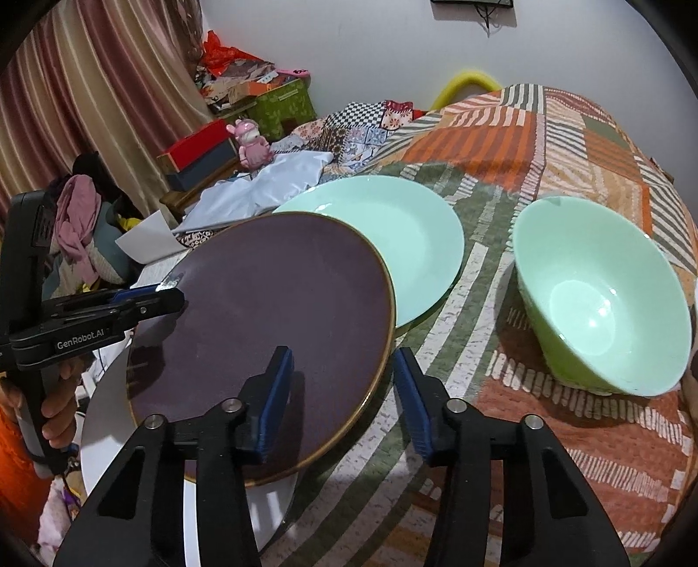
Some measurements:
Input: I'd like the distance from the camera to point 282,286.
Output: I'd say 6.8 in.
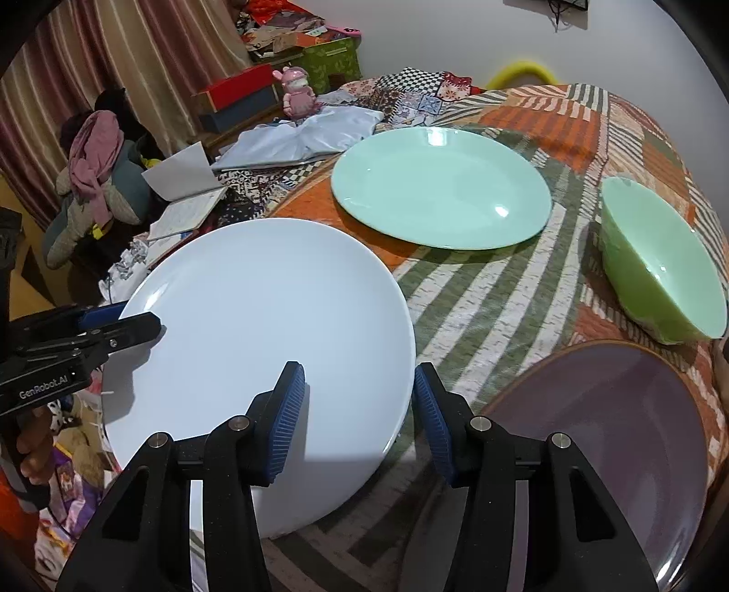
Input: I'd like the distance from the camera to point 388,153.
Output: I'd say 9.5 in.
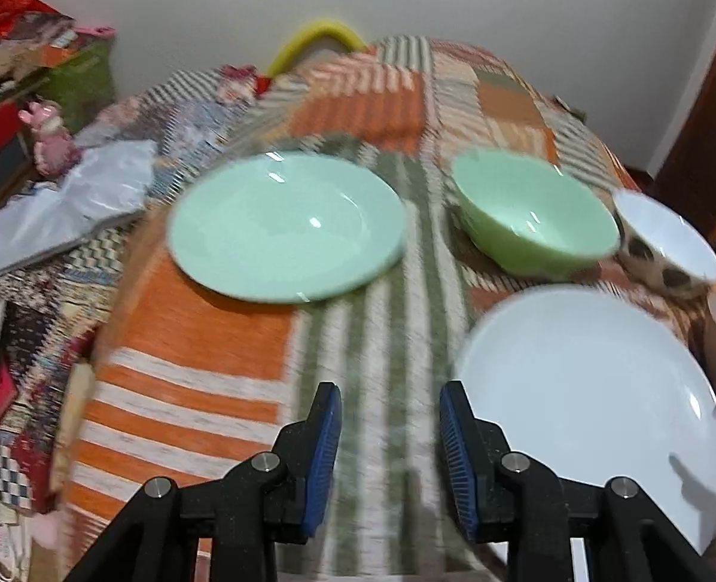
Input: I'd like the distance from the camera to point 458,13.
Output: I'd say 47.3 in.
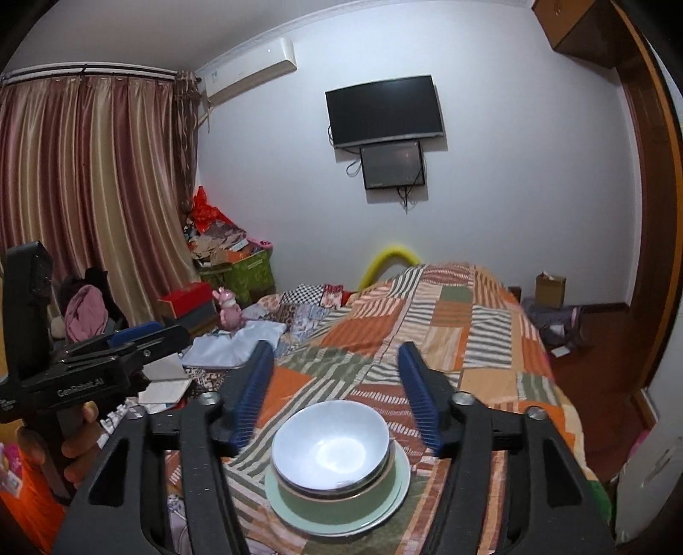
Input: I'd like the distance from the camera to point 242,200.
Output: I'd say 81.1 in.
